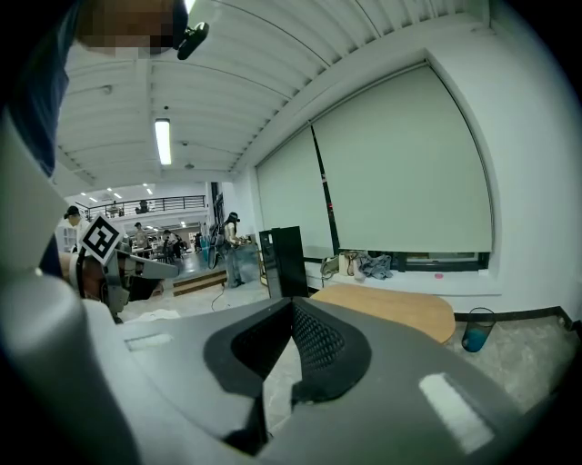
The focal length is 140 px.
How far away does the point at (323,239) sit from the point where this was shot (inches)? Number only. 75.9
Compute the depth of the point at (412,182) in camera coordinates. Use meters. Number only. 1.007
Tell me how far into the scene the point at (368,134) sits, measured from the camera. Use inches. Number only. 47.8
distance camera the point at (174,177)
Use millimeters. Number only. 2599
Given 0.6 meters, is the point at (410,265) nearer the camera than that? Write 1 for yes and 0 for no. 0
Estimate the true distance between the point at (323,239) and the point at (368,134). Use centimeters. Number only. 144.0
